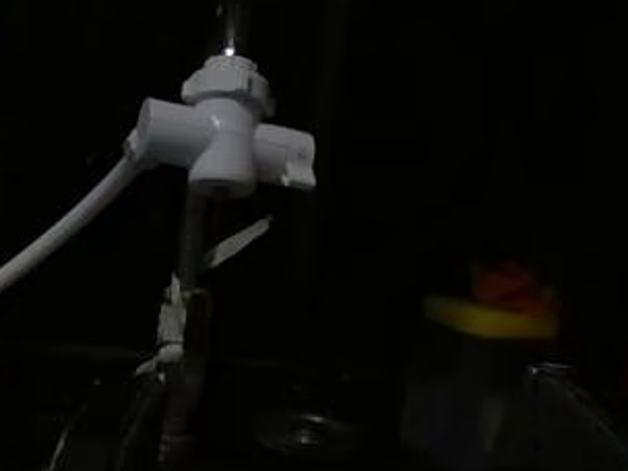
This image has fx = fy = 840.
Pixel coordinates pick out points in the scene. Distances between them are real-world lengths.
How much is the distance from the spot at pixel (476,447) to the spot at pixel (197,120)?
That's roughly 34.7cm.

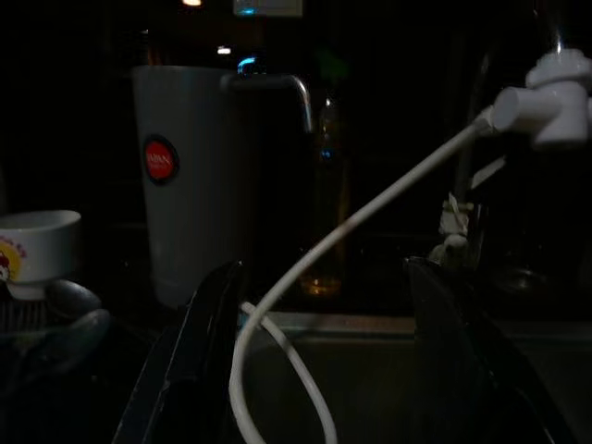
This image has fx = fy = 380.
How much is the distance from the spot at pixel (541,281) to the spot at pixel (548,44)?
That's roughly 31.5cm.

